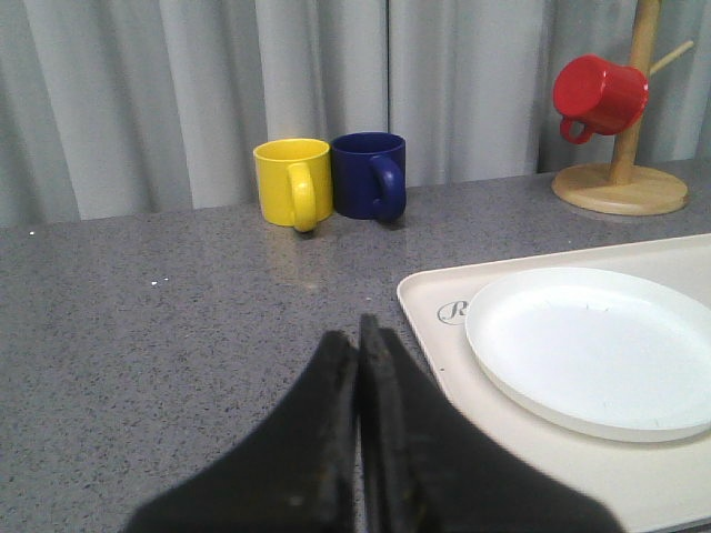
Input: How far away does the spot at pixel (590, 169) sit from the point where this was shot, in cm? Return JSON.
Output: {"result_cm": 71.8}
Input: How much distance separates the camera from the spot at pixel (434, 463), in cm? Return JSON.
Output: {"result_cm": 6.6}
Input: Of the spot at pixel (683, 268) and the spot at pixel (532, 89), which has the smaller depth? Return JSON.
Output: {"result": "spot at pixel (683, 268)"}
Input: Can you see whether the spot at pixel (294, 452) or the spot at pixel (22, 342) is farther from the camera? Return JSON.
Output: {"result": "spot at pixel (22, 342)"}
